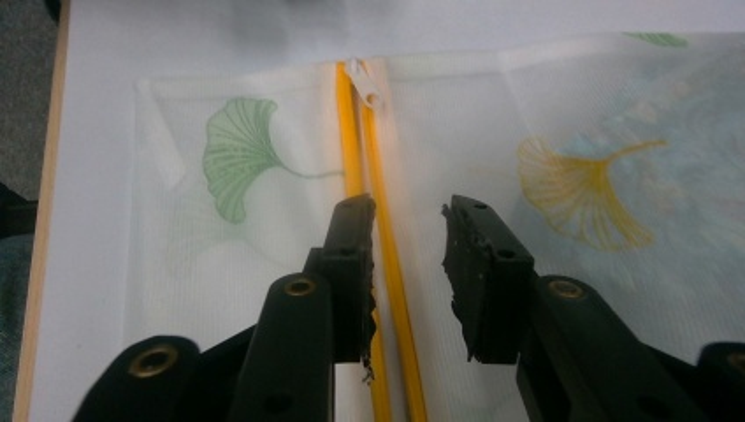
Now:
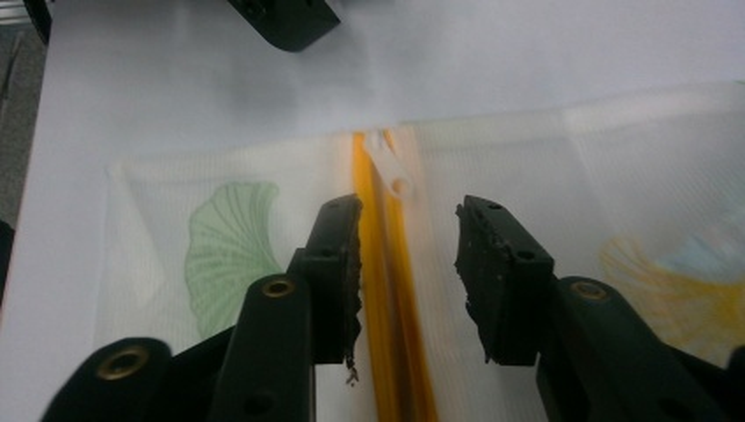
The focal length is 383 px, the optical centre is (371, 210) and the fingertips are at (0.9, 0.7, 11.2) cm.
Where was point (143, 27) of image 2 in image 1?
out of view
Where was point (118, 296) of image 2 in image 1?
[148, 183]
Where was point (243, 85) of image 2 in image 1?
[243, 22]
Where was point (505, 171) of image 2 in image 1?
[453, 94]
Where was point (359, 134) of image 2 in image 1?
[341, 62]
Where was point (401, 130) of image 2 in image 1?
[374, 62]
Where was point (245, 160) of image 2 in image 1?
[249, 83]
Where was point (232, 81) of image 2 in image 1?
[234, 19]
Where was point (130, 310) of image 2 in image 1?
[158, 191]
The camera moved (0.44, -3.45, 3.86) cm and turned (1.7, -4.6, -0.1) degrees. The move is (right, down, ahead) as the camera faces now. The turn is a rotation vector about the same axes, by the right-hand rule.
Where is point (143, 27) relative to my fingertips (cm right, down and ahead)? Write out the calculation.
Same point in image 1: out of view, so can't triangulate
Estimated depth ≈ 16.1 cm
Right of the camera ≈ -9.7 cm
Down from the camera ≈ -7.8 cm
Offset = (right, down, depth) − fingertips = (-9.7, -7.8, 16.1) − (0.9, 0.7, 11.2) = (-10.6, -8.5, 4.9) cm
Between the fingers? no
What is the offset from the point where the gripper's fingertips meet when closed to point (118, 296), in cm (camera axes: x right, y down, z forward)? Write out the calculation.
Same point in image 1: (148, 183)
Lens distortion: small
Corrected for the turn = (148, 183) rotated by (-1.7, 4.6, 0.1) degrees = (188, 195)
Disparity in y = 195 − 296 = -101 px
Pixels from centre = 195 − 210 = -15 px
Depth = (focal length × move down − pixels from centre × move ahead) ÷ disparity = (383 × (-3.45) − (-15) × 3.86) ÷ (-101) = (-1321.35 − (-57.9)) ÷ (-101) = -1263.45 ÷ (-101) = 12.5 cm
Right of the camera = (x − centre x) × depth ÷ focal length = (118 − 371) × 12.5 ÷ 383 = -8.3 cm
Down from the camera = (y − centre y) × depth ÷ focal length = (296 − 210) × 12.5 ÷ 383 = 2.8 cm
Offset = (right, down, depth) − fingertips = (-8.3, 2.8, 12.5) − (0.9, 0.7, 11.2) = (-9.2, 2.1, 1.3) cm
Between the fingers? no
